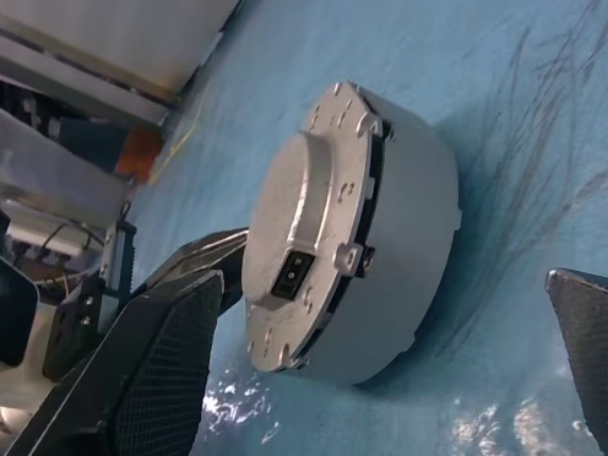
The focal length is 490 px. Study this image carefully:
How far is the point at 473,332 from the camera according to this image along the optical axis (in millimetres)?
126

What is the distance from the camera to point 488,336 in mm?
122

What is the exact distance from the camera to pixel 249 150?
0.397 meters

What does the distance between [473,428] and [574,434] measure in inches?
1.04

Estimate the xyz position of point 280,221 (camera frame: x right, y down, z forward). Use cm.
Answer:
(-0.6, -0.2, 12.8)

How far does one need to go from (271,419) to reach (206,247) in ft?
0.264

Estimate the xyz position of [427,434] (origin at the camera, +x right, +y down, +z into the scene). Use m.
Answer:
(0.034, 0.057, 0.129)

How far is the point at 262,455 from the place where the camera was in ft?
0.668

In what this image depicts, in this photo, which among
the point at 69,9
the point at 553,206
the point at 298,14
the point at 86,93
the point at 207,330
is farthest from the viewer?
the point at 86,93

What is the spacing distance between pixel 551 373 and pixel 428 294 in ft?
0.109

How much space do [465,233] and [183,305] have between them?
3.60 inches

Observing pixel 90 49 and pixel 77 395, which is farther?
pixel 90 49

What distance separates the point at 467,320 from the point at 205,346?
74mm

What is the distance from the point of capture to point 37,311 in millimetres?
206

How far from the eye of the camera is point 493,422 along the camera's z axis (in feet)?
0.368

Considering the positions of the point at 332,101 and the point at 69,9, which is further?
the point at 69,9

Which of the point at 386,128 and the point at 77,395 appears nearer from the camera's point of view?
the point at 77,395

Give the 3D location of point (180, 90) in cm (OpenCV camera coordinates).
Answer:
(-25.7, -28.9, 102.3)

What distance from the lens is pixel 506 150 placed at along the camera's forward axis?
13.8cm

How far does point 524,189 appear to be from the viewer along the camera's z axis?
0.418ft

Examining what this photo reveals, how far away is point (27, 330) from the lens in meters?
0.196

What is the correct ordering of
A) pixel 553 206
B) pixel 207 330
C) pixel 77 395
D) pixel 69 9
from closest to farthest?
1. pixel 77 395
2. pixel 207 330
3. pixel 553 206
4. pixel 69 9
